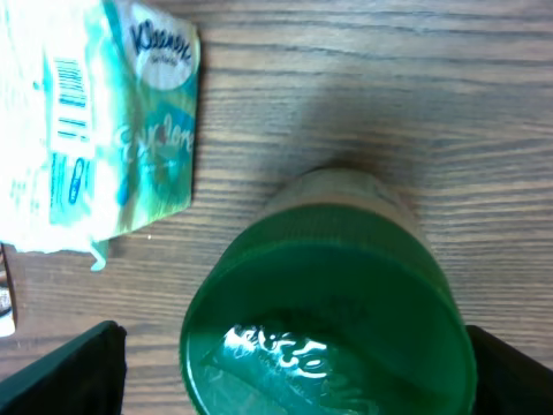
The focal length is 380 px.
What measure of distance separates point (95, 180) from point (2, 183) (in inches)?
2.67

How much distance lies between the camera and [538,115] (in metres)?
0.13

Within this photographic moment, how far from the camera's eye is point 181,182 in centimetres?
15.2

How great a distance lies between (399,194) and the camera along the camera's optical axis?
5.93 inches

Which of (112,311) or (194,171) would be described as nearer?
(194,171)

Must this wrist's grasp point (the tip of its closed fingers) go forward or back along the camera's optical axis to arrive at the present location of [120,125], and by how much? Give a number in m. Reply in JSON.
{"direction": "forward", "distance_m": 0.022}

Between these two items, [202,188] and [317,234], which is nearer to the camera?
[317,234]

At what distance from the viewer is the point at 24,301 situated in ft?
0.67

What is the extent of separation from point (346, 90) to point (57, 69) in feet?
0.32

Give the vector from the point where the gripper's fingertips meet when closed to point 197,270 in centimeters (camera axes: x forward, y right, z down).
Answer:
(8.4, -4.2, -0.5)

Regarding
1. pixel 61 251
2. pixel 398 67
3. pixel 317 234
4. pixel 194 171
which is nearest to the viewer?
pixel 317 234

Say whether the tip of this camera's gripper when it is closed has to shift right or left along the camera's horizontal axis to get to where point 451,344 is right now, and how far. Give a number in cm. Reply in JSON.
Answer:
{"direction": "right", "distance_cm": 2.8}

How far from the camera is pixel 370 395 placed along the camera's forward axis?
7.5cm

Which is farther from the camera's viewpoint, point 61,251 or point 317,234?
point 61,251

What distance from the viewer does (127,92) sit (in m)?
0.12

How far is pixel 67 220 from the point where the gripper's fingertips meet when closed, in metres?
0.09

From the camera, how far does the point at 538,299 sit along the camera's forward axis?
15.0 centimetres

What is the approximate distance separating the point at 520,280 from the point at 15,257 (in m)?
0.24

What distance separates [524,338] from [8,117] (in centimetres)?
22.9

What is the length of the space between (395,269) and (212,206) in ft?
0.37

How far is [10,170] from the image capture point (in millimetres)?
157

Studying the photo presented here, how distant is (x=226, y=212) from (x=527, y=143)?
12.5cm

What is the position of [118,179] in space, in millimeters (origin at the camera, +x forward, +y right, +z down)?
(121, -50, -9)

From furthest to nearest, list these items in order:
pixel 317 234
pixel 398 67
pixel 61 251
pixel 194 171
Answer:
pixel 61 251 > pixel 194 171 > pixel 398 67 > pixel 317 234

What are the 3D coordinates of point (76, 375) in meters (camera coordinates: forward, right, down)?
(0.074, -0.038, 0.032)

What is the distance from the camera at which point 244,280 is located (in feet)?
0.25

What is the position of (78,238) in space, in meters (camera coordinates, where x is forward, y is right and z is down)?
(0.129, -0.066, 0.010)
